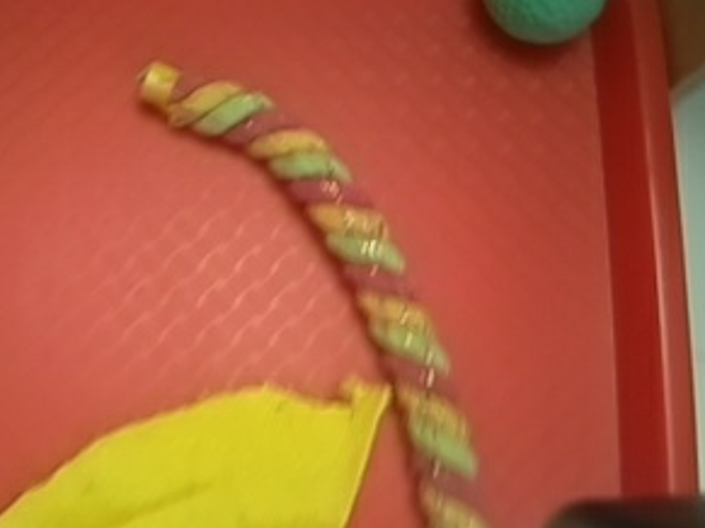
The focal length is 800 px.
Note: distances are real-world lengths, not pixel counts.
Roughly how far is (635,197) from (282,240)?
0.115 metres

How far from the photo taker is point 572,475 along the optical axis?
0.844 feet

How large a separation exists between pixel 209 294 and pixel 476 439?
9.4 cm

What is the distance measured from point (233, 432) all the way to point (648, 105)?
0.171 meters

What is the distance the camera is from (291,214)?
25.9cm

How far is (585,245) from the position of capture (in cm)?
27.6

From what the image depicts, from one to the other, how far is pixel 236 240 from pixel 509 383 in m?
0.098

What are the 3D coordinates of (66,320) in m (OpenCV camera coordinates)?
(-0.088, 0.017, 0.239)

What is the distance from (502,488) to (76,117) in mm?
179

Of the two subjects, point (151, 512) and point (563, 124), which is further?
point (563, 124)

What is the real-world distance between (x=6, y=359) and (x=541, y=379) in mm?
169

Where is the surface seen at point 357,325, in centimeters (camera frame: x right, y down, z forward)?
(0.2, 1.9, 25.4)

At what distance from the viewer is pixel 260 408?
0.781ft

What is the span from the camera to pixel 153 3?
0.267 m

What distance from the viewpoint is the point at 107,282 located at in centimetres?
24.4

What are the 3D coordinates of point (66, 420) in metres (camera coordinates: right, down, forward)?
(-0.086, 0.047, 0.233)

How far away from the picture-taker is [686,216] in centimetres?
29.4

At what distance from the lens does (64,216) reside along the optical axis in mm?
246

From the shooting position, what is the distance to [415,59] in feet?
0.922
